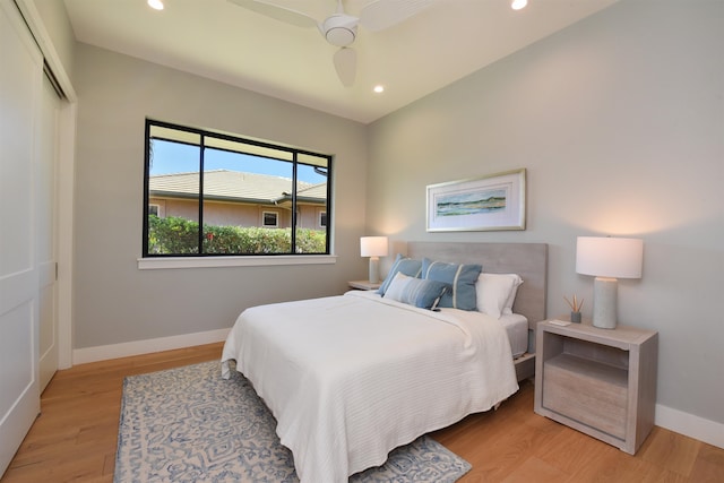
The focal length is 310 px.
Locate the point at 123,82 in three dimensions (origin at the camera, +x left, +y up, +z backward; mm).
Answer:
(2271, 1521, -2951)

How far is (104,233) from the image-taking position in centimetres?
290

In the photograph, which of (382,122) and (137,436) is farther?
(382,122)

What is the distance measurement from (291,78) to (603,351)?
3.75 metres

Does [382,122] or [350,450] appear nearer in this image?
[350,450]

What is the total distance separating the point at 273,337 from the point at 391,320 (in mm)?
799

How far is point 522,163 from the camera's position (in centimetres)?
277

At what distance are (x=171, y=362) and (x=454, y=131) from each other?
3.65 m

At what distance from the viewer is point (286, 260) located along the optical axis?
3947 mm

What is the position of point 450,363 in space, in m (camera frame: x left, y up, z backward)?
(-0.53, -0.72, -1.83)

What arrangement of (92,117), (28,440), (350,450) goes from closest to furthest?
(350,450) → (28,440) → (92,117)

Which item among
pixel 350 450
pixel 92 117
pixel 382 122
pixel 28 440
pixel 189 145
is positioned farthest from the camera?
pixel 382 122

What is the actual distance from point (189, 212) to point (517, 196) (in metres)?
3.36

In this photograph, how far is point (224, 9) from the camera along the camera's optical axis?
2.35 metres

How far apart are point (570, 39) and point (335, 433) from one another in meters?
3.22

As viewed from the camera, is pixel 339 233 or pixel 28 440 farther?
pixel 339 233

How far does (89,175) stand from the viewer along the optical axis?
9.28ft

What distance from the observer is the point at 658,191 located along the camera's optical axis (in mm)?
2049

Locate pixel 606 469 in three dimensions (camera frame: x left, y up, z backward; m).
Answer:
(-1.29, -1.20, -1.63)

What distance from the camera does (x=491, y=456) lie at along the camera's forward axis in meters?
1.71

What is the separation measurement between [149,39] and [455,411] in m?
3.79

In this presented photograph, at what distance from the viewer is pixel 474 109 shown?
124 inches

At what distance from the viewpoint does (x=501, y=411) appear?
7.16 feet
